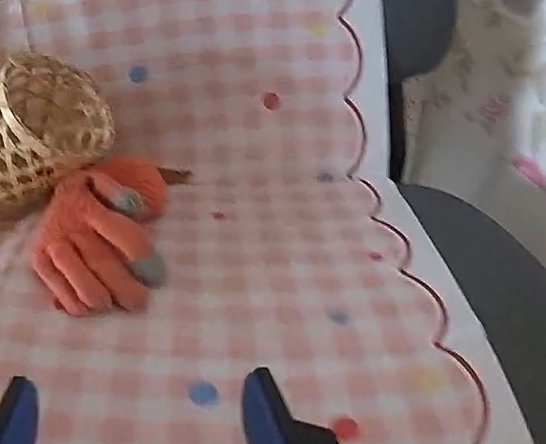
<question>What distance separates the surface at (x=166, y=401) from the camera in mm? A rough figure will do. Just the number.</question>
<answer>235</answer>
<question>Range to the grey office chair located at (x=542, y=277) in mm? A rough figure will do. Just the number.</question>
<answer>340</answer>
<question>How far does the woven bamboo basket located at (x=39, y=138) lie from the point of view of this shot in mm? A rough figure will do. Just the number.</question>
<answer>304</answer>
